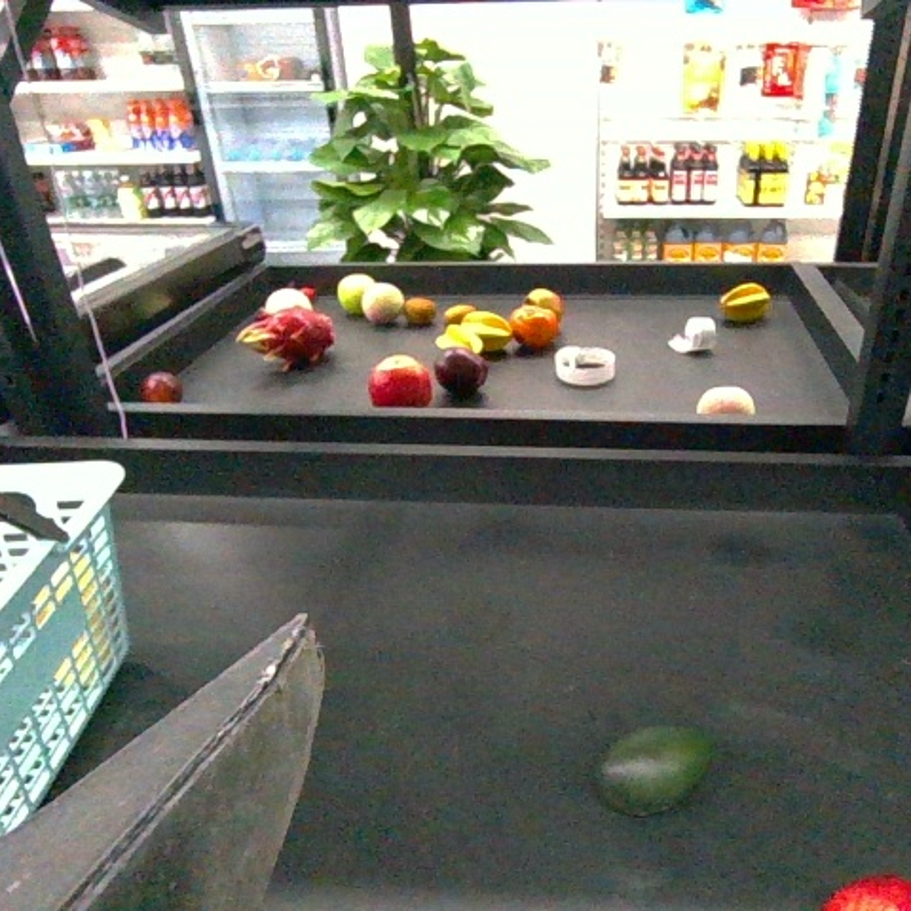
The dark green fruit at (653, 767) is approximately 2.3in in width.
The Euclidean distance from the dark green fruit at (653, 767) to the basket at (33, 606) measures 17.9in.
Measured along its longest side, the dark green fruit at (653, 767) is about 3.2in.
Looking at the basket at (33, 606) and the red apple at (401, 380), the camera sits closer to the basket.
The dark green fruit at (653, 767) appears at a camera distance of 21.5in.
